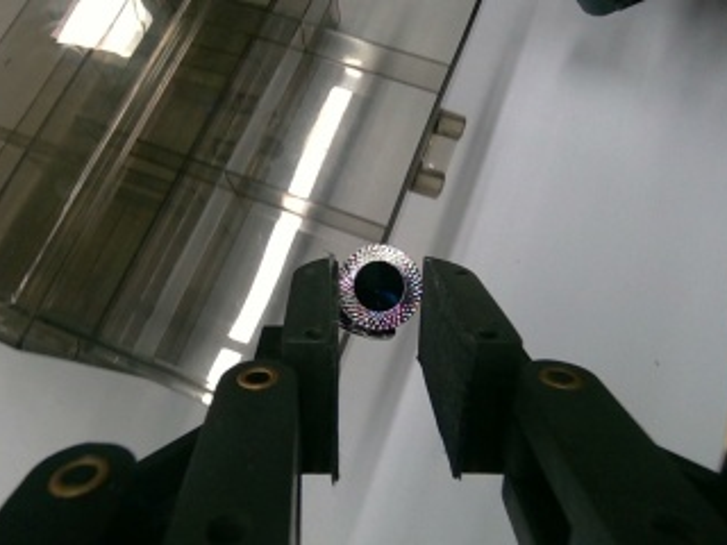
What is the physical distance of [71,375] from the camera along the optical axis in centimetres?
24.4

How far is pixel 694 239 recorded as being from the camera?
0.807 feet

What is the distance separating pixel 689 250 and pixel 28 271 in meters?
0.279

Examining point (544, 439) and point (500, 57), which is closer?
point (544, 439)

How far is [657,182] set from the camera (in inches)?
10.08

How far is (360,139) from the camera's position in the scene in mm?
276

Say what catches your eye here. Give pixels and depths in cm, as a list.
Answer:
- small round jewel (378, 287): 10.0 cm

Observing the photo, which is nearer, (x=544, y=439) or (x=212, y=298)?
(x=544, y=439)

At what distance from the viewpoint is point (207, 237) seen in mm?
234

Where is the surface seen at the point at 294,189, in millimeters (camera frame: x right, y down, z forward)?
(-38, -46, 269)

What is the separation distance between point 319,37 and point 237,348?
18.3 cm

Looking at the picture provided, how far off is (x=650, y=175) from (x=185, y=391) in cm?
25.7

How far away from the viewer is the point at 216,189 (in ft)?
0.752

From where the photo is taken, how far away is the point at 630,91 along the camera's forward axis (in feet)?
0.896

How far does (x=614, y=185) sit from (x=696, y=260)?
0.168 feet

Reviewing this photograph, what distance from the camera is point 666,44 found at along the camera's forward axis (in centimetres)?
28.0

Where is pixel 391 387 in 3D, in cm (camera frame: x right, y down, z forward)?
(1.3, 5.4, 23.4)

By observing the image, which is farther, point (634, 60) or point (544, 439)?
point (634, 60)
